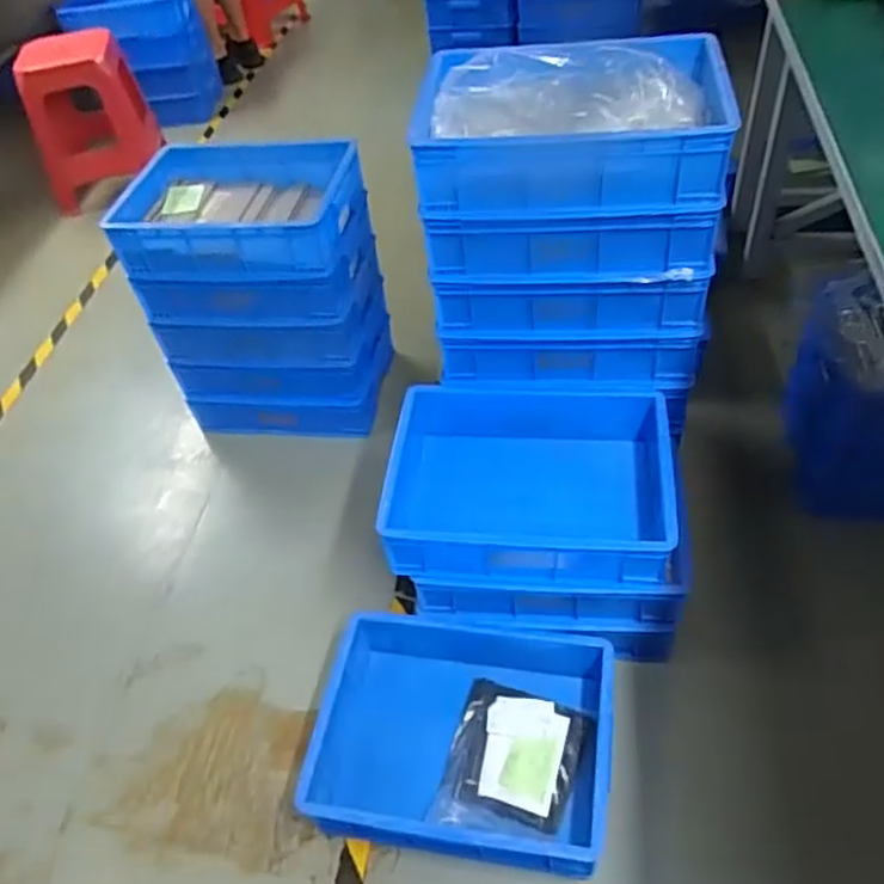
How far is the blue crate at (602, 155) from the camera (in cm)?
105.8
